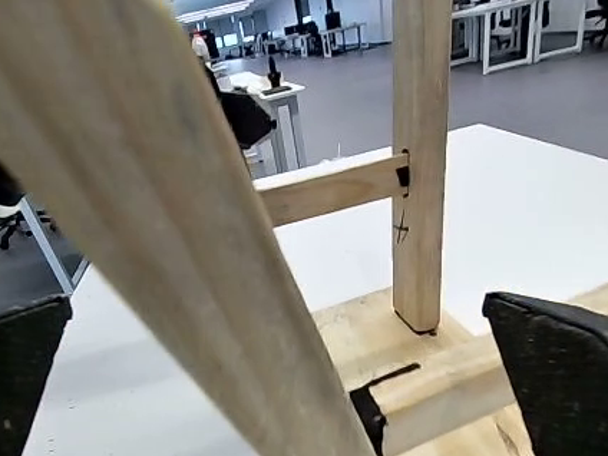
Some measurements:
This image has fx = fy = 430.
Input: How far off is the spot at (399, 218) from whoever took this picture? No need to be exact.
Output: 0.32 m or so.
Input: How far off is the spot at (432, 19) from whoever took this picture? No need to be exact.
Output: 0.25 m or so.
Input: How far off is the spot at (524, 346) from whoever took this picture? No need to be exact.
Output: 0.09 m or so.
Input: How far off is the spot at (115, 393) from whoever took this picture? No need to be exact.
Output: 0.33 m or so.
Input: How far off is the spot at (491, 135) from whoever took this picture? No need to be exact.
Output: 0.78 m or so.
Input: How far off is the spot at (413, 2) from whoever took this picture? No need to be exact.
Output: 0.25 m or so.
